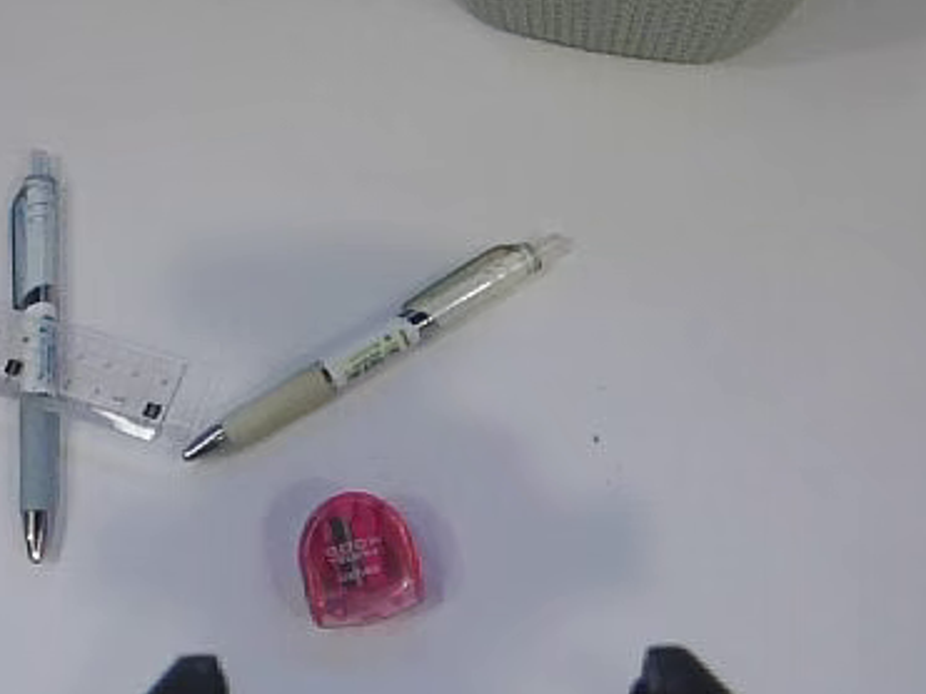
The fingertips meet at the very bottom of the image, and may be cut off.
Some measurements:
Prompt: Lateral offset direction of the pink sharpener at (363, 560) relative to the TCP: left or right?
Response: Should be left.

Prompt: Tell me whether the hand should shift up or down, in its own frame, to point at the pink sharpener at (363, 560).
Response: You'd move down.

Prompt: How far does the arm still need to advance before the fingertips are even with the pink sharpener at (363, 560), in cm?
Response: Estimated 23 centimeters.

